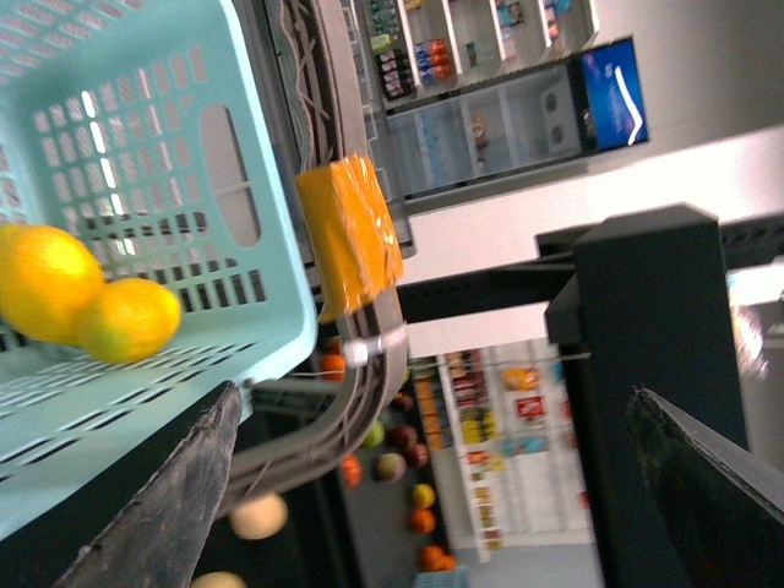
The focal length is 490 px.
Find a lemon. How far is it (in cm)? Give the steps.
Pixel: (129, 321)
Edge pixels: (101, 361), (158, 284)
Apparent size = √((158 − 101)² + (361 − 284)²) = 96 px
Real size ≈ 6.2 cm
Depth = focal length × real size ÷ apparent size = 490 × 6.2 ÷ 96 = 31.6 cm
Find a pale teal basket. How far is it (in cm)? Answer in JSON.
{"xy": [184, 74], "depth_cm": 35.3}
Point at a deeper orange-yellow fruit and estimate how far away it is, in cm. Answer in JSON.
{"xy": [43, 281], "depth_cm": 30.8}
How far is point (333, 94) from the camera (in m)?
0.158
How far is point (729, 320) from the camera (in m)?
0.348
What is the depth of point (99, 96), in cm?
36.1
